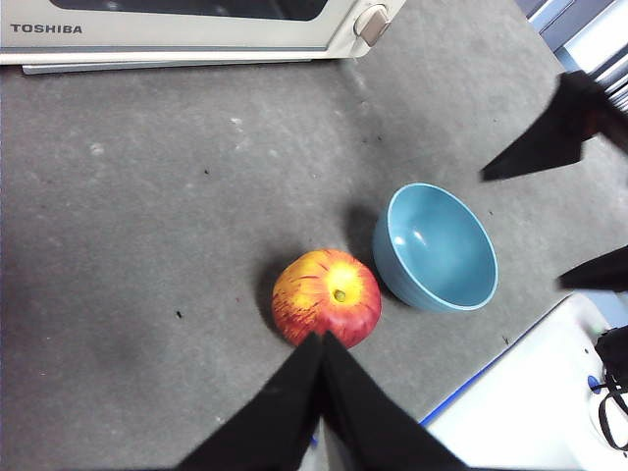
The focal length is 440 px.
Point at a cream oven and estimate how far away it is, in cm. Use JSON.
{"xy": [196, 33], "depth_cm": 36.4}
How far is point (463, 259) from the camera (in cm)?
43.0
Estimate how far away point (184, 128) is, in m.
0.38
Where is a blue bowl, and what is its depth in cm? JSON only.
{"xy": [437, 246], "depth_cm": 44.8}
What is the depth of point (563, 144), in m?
0.29
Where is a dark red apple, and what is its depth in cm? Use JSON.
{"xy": [327, 296], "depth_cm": 30.2}
